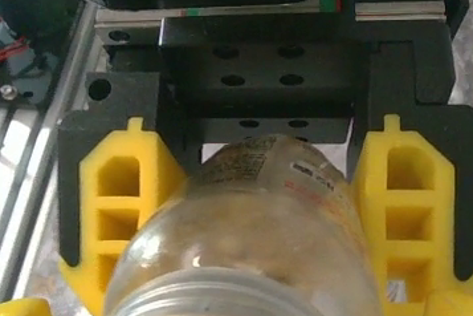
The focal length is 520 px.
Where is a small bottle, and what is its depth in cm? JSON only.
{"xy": [244, 292], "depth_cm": 7.0}
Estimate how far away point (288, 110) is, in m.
0.159
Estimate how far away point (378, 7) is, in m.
0.130
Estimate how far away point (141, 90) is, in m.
0.129
